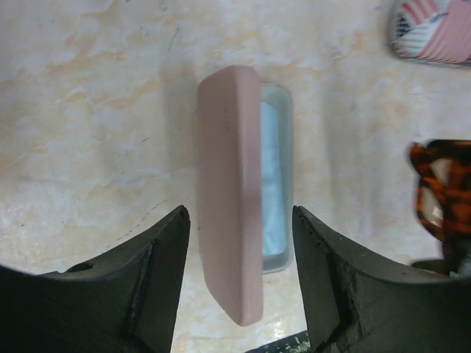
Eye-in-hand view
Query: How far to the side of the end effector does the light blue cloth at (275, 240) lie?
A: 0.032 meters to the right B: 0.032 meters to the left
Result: A: 0.032 meters to the right
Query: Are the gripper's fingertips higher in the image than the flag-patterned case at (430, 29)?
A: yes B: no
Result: B: no
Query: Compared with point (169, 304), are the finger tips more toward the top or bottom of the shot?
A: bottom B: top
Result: B: top
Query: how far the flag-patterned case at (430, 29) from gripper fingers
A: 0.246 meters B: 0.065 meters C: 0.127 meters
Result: A: 0.246 meters
